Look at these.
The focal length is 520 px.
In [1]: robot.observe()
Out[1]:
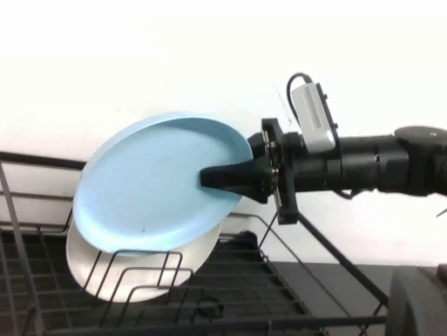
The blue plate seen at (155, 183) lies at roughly 56.6 centimetres from the camera.
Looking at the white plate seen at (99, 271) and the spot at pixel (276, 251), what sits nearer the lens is the white plate seen at (99, 271).
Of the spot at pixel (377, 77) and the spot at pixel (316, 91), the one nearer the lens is the spot at pixel (316, 91).
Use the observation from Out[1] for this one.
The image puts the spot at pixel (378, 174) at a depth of 55.2 centimetres.
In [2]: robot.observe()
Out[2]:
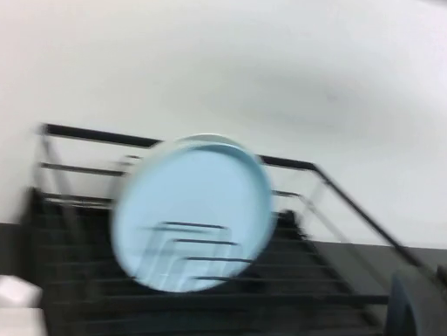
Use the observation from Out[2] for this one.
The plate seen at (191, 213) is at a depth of 62.7 centimetres.
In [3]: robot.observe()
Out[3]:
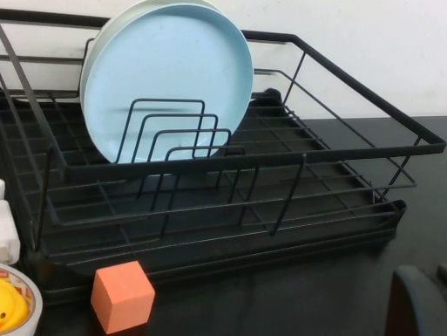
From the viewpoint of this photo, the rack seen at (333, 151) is 47.5 centimetres away.
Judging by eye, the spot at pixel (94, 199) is 53.3 centimetres from the camera.
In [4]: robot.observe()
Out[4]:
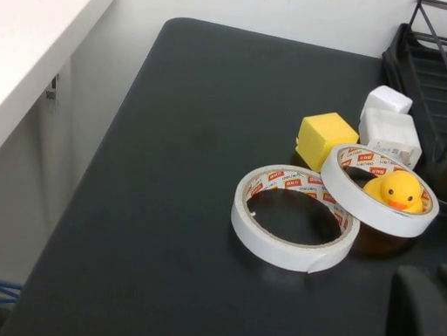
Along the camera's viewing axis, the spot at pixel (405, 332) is 9.8 centimetres out.
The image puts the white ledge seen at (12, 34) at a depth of 54.4 centimetres.
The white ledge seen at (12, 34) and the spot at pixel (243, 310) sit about 38.4 centimetres from each other.
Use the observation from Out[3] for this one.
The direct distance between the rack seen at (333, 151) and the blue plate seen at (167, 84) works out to 20.8 centimetres.
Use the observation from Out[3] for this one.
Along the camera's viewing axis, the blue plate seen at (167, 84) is 58.1 centimetres out.
